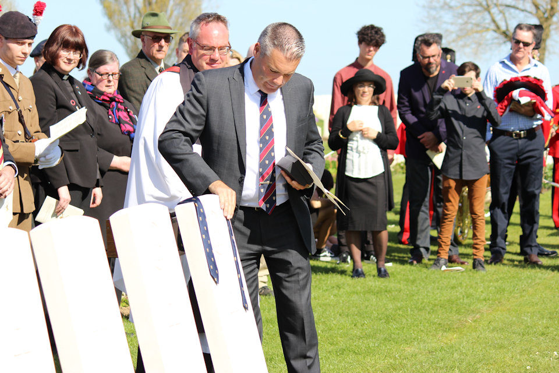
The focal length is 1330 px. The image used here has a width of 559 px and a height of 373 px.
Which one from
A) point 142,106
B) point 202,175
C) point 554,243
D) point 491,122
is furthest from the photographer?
point 554,243

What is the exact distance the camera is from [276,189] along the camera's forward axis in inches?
273

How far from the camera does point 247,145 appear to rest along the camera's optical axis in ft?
22.6

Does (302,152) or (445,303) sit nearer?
(302,152)

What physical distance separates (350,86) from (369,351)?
597 centimetres

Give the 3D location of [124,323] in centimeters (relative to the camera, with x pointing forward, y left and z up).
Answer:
(1109, 130, -114)

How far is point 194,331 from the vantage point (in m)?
4.74

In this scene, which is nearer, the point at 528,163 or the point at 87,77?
the point at 87,77

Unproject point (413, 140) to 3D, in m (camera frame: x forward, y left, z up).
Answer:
(16.69, -1.68, 0.58)

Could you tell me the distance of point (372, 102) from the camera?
15.2 meters

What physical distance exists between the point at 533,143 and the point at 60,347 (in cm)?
1245

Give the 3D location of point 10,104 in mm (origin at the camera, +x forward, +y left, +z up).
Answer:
(8805, 1785, 546)

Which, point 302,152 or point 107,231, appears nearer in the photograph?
point 107,231

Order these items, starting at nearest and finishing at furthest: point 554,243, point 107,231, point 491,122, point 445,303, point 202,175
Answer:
point 107,231, point 202,175, point 445,303, point 491,122, point 554,243

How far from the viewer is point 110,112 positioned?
11.4 meters

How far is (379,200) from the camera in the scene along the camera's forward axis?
14.7 m

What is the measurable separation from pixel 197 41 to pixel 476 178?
7.68 meters

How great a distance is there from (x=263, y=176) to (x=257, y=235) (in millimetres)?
334

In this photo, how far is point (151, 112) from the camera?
25.5 feet

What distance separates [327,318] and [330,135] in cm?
400

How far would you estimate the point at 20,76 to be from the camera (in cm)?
939

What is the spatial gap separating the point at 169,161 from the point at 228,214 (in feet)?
3.46

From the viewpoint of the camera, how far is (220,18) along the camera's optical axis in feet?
27.2
